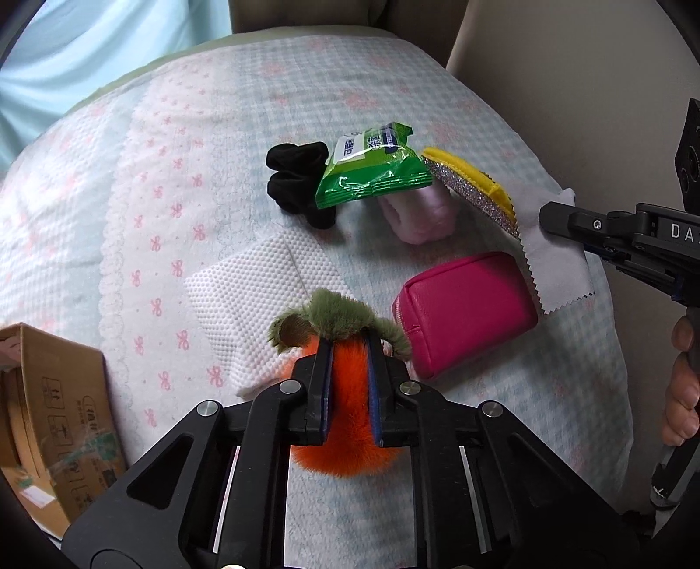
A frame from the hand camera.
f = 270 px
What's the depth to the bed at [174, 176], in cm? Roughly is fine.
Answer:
23 cm.
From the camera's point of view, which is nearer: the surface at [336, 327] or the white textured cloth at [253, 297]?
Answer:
The surface at [336, 327].
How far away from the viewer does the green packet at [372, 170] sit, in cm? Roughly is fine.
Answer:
17 cm.
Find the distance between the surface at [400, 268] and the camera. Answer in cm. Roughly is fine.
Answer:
21 cm.
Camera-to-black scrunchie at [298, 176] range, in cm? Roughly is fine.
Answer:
20 cm.
